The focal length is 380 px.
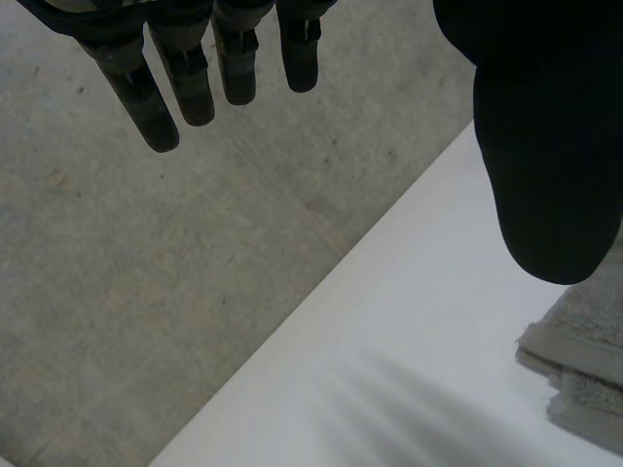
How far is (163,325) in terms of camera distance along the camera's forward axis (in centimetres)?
61.0

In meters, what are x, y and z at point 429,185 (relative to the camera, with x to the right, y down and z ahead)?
(0.210, -0.092, 0.684)

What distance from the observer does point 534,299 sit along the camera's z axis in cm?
30.2

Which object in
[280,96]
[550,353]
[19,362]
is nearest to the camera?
[550,353]

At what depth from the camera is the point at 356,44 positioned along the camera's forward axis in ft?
2.394

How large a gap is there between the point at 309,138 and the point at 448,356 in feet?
1.587

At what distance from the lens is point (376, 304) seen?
0.478 m

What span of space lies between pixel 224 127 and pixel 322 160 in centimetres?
18.3

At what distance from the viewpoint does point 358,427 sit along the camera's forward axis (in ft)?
1.079

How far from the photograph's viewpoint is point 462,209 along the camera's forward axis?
0.513 metres

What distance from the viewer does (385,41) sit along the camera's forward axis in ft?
2.464

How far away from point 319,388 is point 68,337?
1.318ft

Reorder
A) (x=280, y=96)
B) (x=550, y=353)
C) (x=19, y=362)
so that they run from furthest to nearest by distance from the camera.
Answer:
(x=280, y=96), (x=19, y=362), (x=550, y=353)

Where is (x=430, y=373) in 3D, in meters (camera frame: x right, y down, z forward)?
(0.100, 0.115, 0.320)

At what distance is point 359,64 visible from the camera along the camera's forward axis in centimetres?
73.2

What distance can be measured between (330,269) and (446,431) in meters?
0.450

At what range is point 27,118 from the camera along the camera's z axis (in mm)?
550

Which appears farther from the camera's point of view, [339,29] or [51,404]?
[339,29]

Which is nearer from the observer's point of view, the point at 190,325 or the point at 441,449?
the point at 441,449

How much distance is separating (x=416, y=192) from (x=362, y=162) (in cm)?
11.5

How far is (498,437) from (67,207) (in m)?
0.608

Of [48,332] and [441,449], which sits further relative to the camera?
[48,332]

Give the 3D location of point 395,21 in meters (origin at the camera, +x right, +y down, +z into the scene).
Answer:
(0.166, -0.431, 0.759)
